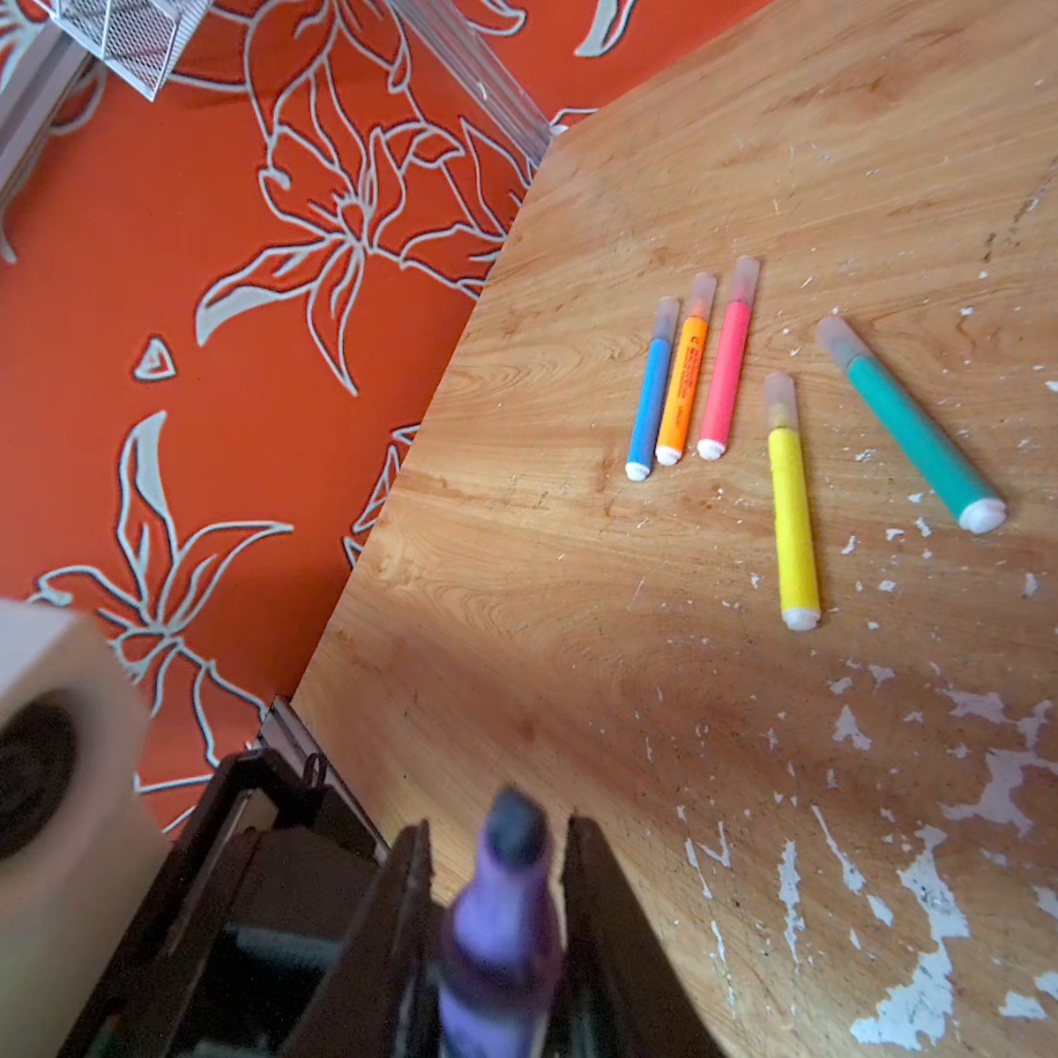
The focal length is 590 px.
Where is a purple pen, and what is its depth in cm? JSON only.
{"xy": [503, 957], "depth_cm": 6.3}
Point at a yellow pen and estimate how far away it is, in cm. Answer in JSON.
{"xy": [797, 570], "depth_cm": 27.0}
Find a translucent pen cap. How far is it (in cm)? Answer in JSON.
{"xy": [704, 292], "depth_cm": 40.2}
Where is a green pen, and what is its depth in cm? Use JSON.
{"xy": [968, 494], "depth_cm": 23.0}
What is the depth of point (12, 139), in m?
0.487
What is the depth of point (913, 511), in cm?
25.5
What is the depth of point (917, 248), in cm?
30.6
